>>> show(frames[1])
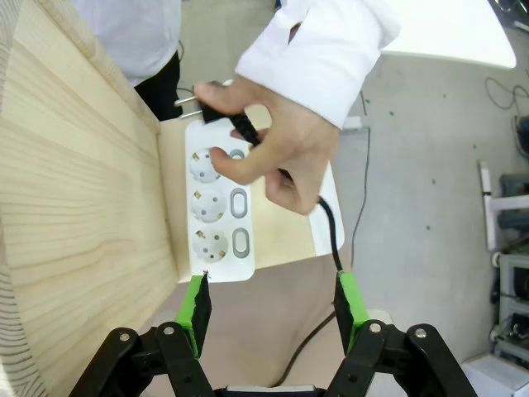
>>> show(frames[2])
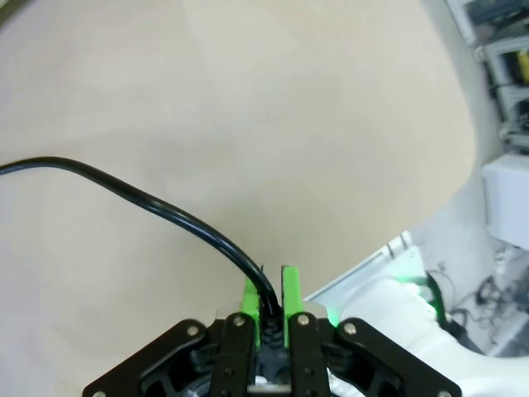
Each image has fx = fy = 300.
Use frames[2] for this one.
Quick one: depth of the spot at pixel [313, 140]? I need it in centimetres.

26.1cm.

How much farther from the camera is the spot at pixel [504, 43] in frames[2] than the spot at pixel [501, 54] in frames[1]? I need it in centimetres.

52.3cm.

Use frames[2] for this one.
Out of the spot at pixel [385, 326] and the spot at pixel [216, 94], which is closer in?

The spot at pixel [216, 94].

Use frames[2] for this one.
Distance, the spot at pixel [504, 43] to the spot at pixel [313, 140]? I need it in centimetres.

159.5cm.

